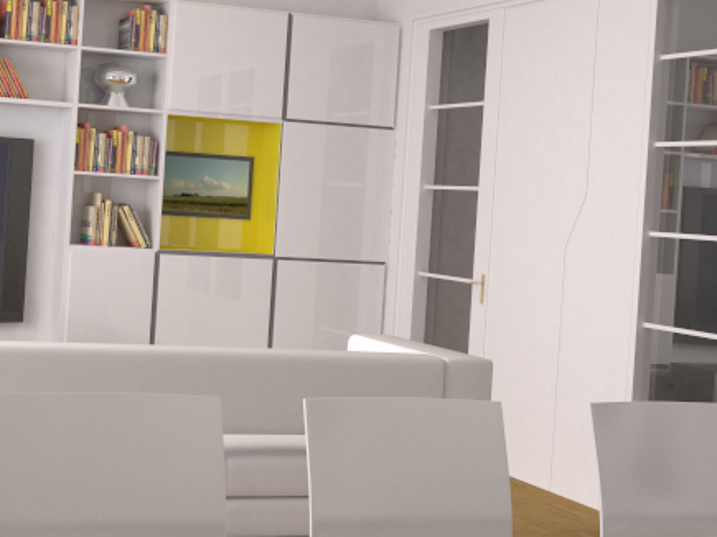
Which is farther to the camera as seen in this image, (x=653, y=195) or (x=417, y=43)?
(x=417, y=43)

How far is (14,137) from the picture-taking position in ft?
27.4

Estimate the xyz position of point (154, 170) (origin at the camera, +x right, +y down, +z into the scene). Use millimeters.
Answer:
(-1193, -573, 8467)

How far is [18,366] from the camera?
4344 mm

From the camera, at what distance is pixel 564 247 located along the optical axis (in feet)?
24.1

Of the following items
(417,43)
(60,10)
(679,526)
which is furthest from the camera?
(417,43)

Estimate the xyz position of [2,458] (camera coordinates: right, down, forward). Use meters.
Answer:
(-0.69, 0.37, 2.81)

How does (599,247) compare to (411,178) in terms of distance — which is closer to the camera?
(599,247)

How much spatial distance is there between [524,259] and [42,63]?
119 inches

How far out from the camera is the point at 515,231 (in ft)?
25.4

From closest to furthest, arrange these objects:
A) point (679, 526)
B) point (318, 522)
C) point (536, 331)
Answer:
point (318, 522) → point (679, 526) → point (536, 331)

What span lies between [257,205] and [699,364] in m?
3.39

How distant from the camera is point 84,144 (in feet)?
27.3

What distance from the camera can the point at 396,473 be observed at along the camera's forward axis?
319 centimetres

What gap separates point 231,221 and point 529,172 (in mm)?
2124

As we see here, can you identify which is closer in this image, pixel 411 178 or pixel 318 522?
pixel 318 522

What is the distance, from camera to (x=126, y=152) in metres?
8.44

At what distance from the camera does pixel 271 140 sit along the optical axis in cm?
890

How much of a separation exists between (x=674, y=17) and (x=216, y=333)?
334 cm

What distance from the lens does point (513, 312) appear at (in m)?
7.74

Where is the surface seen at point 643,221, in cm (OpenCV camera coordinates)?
(127, -22, 677)

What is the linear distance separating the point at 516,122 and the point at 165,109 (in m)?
2.06

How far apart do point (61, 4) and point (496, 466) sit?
568 centimetres
